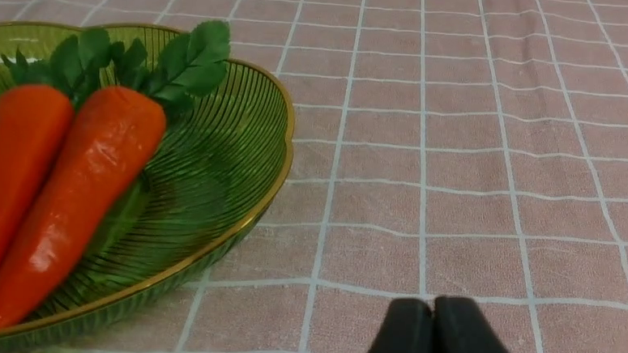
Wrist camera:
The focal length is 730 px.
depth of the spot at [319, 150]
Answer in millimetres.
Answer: 416 mm
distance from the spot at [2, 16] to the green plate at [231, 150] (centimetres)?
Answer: 23.9 cm
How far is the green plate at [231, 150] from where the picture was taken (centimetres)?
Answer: 40.5 cm
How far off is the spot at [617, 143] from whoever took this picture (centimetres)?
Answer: 42.3 cm
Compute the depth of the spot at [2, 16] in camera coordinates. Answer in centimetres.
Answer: 54.2 cm
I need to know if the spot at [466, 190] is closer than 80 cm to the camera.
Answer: yes
